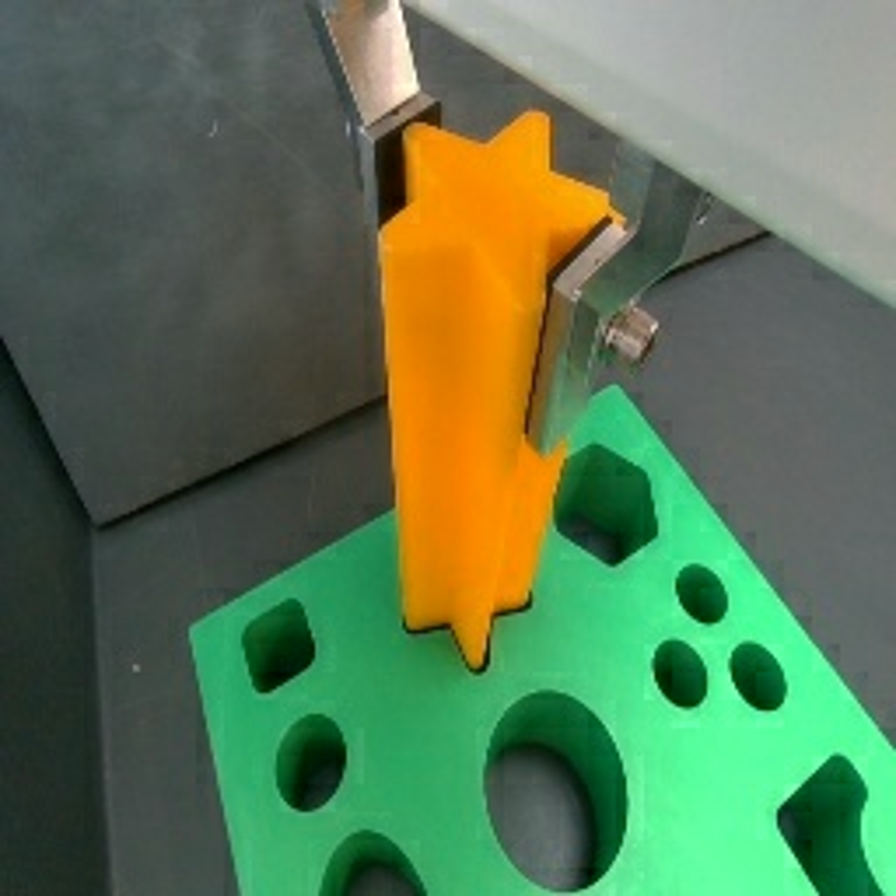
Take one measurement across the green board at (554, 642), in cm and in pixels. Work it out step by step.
Real size ≈ 25.5 cm
Endpoints: (194, 642), (810, 642)
Apparent size = 810 - 194 = 616 px
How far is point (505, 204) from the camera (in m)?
0.12
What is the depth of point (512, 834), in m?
0.23
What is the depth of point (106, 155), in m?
0.29
